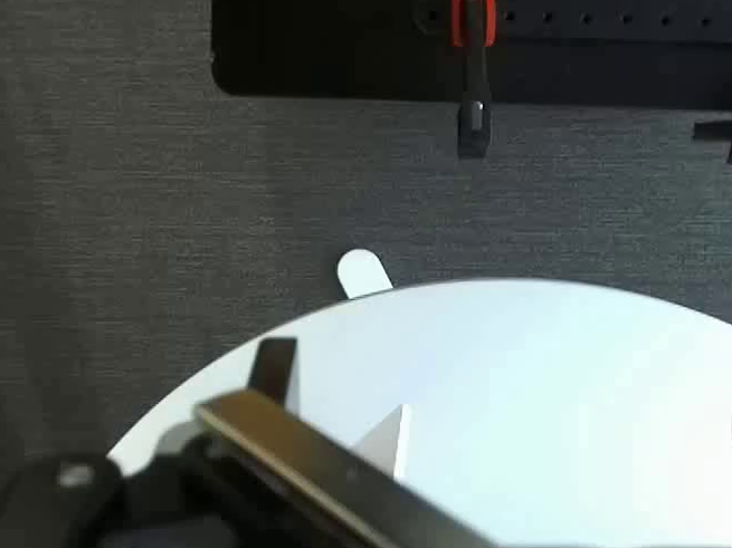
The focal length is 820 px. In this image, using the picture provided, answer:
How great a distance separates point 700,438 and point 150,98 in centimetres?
113.3

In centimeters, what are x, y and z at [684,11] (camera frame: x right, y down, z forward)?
(20.7, -17.1, 52.8)

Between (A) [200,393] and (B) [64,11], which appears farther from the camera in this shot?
(B) [64,11]

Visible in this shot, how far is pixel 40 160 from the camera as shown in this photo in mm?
1547

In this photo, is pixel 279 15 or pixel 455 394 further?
pixel 455 394

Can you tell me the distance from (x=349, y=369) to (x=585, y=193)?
801 millimetres

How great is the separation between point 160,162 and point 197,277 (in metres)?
0.224

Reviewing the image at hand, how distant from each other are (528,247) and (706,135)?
0.747 metres

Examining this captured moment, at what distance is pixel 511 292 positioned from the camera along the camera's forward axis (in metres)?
0.737

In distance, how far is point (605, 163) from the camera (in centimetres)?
141.1

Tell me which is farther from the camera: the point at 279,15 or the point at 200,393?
the point at 200,393

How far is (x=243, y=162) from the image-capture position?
4.900 ft

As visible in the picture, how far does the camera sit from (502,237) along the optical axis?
1.452 metres

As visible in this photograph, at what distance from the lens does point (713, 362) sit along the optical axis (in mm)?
726

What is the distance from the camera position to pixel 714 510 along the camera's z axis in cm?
74.5

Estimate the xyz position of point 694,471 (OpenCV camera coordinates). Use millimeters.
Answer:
(296, 178, 742)

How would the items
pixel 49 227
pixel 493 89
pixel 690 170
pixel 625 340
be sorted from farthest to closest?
pixel 49 227 > pixel 690 170 > pixel 625 340 > pixel 493 89

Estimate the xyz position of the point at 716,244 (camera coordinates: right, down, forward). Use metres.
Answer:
(0.604, -0.050, 1.409)

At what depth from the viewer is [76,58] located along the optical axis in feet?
4.944

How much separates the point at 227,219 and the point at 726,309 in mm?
901

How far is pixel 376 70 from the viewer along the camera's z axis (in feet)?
1.848

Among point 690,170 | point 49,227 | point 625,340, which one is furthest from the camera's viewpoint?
point 49,227

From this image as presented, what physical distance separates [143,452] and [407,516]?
762mm
